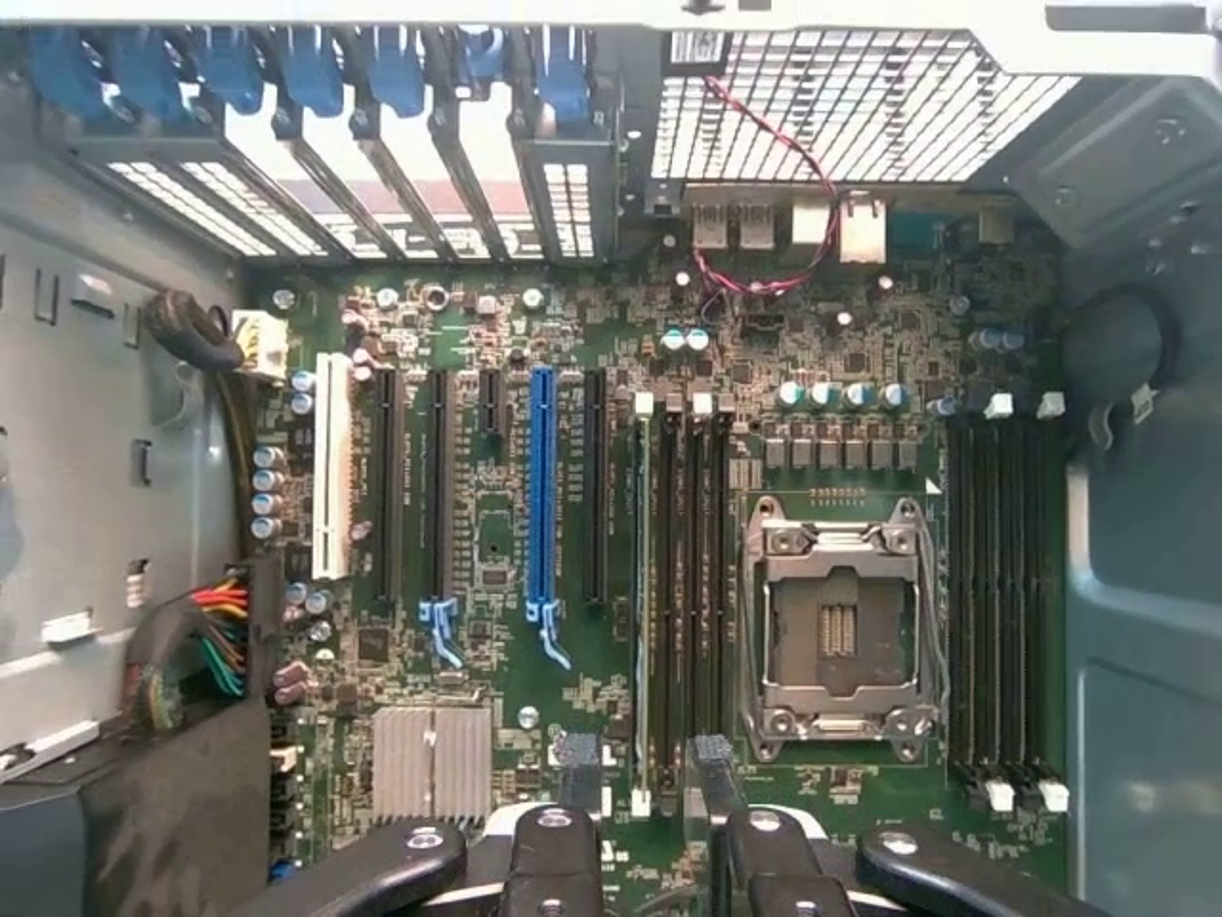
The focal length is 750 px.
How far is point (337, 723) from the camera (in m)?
0.295
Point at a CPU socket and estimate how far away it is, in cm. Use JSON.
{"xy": [842, 621], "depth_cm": 29.6}
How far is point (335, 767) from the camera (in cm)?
29.5
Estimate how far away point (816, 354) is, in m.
0.301
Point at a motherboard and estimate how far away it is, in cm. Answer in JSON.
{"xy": [631, 325], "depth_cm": 30.1}
